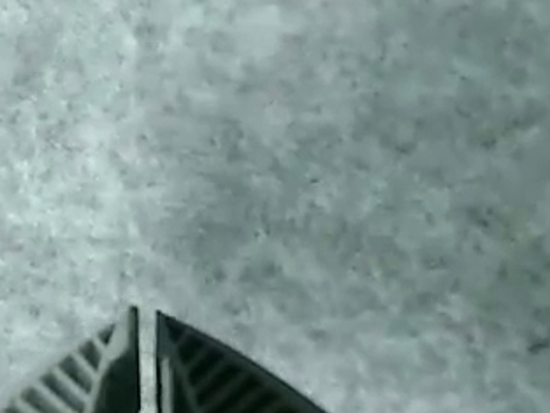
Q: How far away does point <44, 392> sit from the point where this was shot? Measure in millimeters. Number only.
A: 97
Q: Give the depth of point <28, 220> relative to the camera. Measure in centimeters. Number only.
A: 13.2
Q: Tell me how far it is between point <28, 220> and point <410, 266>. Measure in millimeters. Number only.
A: 63
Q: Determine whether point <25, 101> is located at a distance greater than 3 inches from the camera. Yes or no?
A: Yes.
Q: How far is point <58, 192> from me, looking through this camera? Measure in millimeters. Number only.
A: 132
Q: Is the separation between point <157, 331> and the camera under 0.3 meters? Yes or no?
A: Yes.
